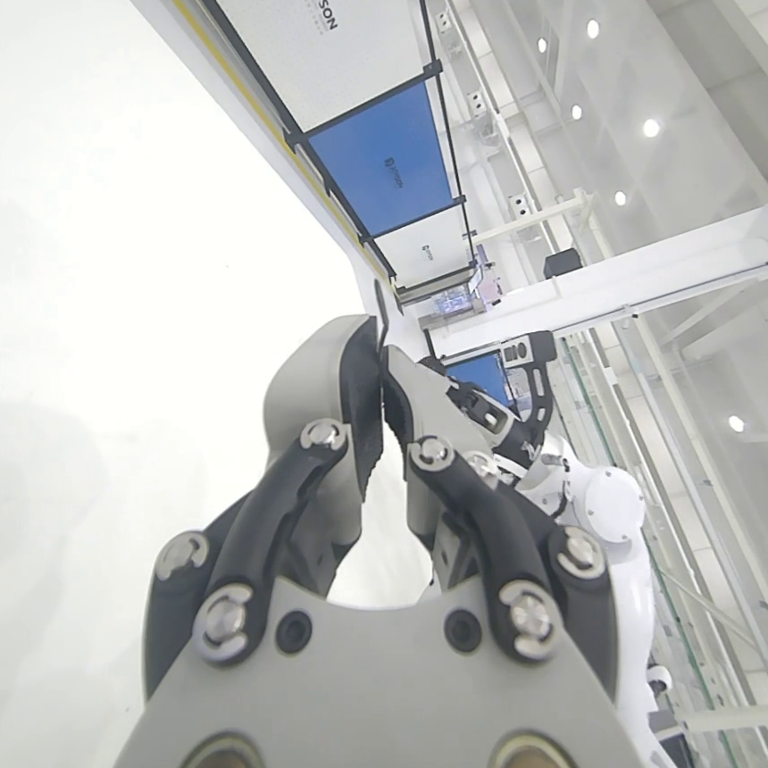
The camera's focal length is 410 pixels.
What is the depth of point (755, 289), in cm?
329.4
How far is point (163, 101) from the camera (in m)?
0.338
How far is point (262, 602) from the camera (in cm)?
6.7
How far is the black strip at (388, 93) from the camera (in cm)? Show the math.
Real size ≈ 79.0 cm
Endpoints: (308, 138), (440, 65)
Size in pixels = √((440 - 308)² + (138 - 65)²) = 151 px
Depth = focal length × real size / size in pixels = 410 × 79.0 / 151 = 214.5 cm
